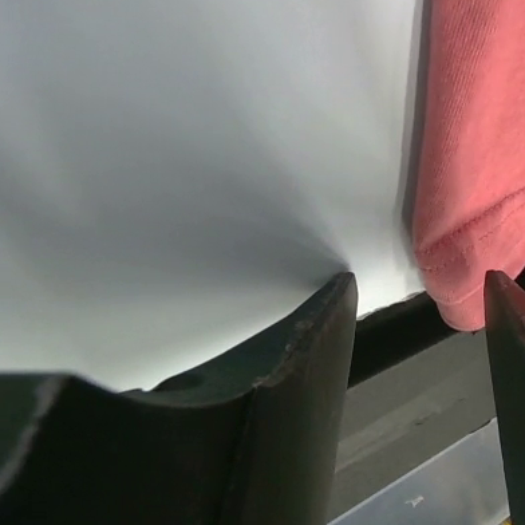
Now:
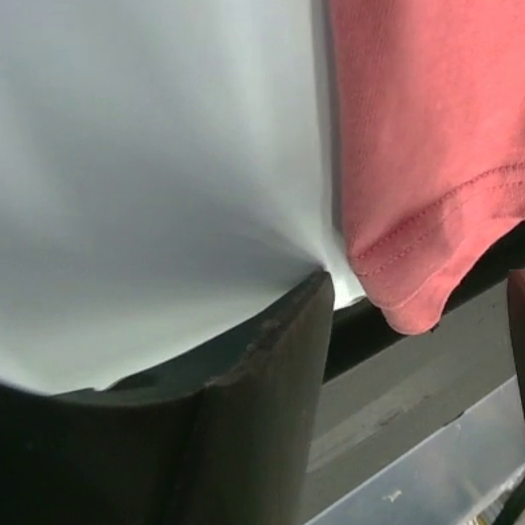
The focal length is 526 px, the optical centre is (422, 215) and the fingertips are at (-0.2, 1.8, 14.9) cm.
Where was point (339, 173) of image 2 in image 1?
[417, 171]
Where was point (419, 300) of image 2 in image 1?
[477, 298]
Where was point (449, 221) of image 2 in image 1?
[506, 224]
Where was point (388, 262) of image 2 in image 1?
[451, 259]
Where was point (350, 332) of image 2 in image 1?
[396, 330]
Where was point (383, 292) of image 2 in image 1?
[445, 287]
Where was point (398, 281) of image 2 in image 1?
[459, 278]
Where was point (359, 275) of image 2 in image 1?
[424, 269]
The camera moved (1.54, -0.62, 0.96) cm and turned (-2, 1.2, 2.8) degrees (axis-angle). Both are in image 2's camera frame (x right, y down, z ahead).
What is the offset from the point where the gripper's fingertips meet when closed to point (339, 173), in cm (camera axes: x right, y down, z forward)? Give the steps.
In image 1: (417, 171)
Lens distortion: small
Corrected for the turn = (417, 171) rotated by (2, -1.2, -2.8) degrees = (403, 153)
Shift in x = 403 - 339 = 64 px
Pixels from centre = 403 - 422 = -19 px
Depth = (focal length * move right - pixels from centre * move ahead) / shift = (526 * 1.54 - (-19) * 0.96) / 64 = (810.04 - (-18.24)) / 64 = 828.28 / 64 = 12.9 cm
Right of the camera = (x - centre x) * depth / focal length = (339 - 422) * 12.9 / 526 = -2.0 cm
Down from the camera = (y - centre y) * depth / focal length = (173 - 215) * 12.9 / 526 = -1.0 cm
Offset = (right, down, depth) - fingertips = (-2.0, -1.0, 12.9) - (-0.2, 1.8, 14.9) = (-1.8, -2.8, -2.0) cm
Between the fingers? no
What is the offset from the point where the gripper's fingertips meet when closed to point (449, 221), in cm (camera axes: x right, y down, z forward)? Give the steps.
In image 1: (506, 224)
Lens distortion: small
Corrected for the turn = (506, 224) rotated by (2, -1.2, -2.8) degrees = (495, 202)
Shift in x = 495 - 449 = 46 px
Pixels from centre = 495 - 422 = 73 px
Depth = (focal length * move right - pixels from centre * move ahead) / shift = (526 * 1.54 - 73 * 0.96) / 46 = (810.04 - 70.08) / 46 = 739.96 / 46 = 16.1 cm
Right of the camera = (x - centre x) * depth / focal length = (449 - 422) * 16.1 / 526 = 0.8 cm
Down from the camera = (y - centre y) * depth / focal length = (221 - 215) * 16.1 / 526 = 0.2 cm
Offset = (right, down, depth) - fingertips = (0.8, 0.2, 16.1) - (-0.2, 1.8, 14.9) = (1.0, -1.6, 1.2) cm
Between the fingers? no
